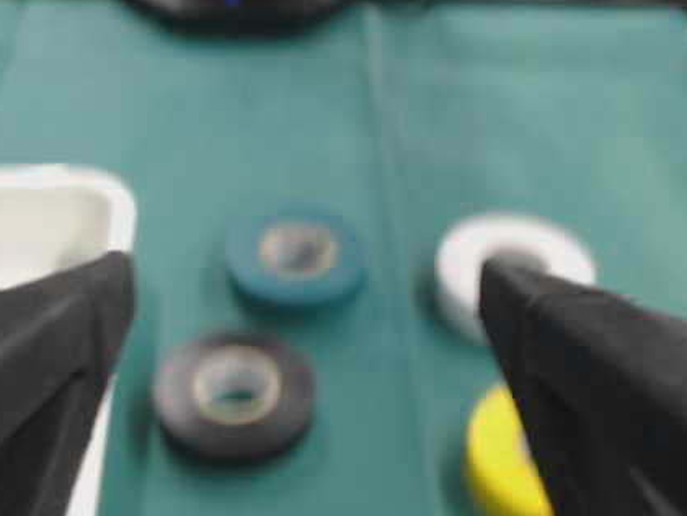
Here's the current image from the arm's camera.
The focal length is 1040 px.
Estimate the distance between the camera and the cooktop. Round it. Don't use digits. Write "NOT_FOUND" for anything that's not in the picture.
NOT_FOUND

